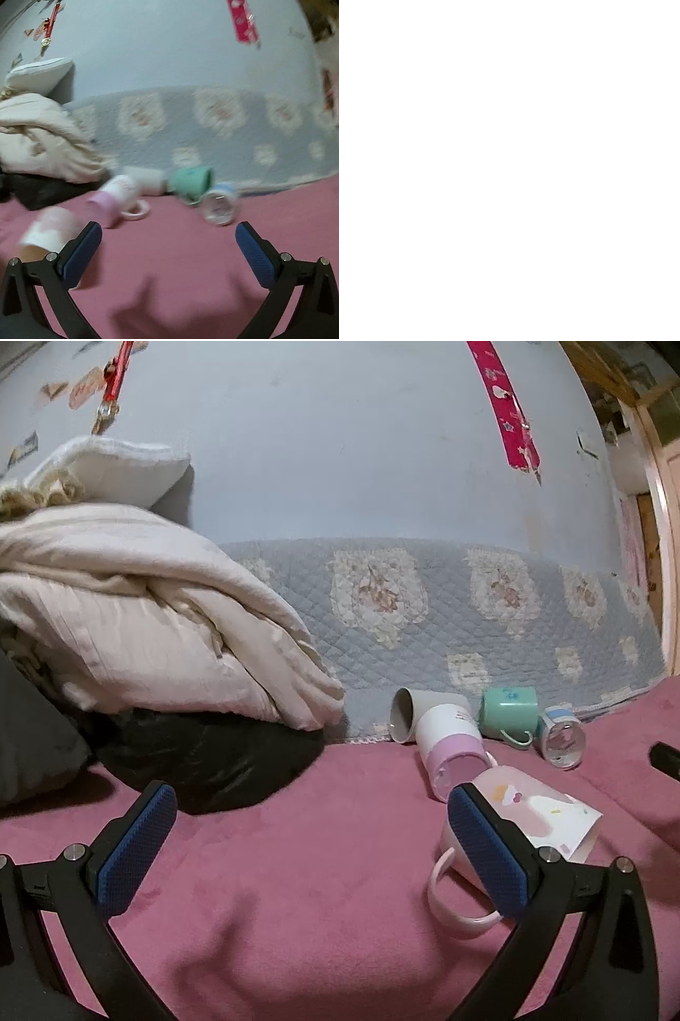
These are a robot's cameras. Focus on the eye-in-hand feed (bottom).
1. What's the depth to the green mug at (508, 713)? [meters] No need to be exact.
0.45 m
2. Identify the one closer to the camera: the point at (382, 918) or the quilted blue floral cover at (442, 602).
the point at (382, 918)
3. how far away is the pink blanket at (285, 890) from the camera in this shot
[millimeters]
178 mm
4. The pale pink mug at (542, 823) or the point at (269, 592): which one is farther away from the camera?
the point at (269, 592)
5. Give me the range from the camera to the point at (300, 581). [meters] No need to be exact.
0.60 m
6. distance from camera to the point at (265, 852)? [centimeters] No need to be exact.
22 cm
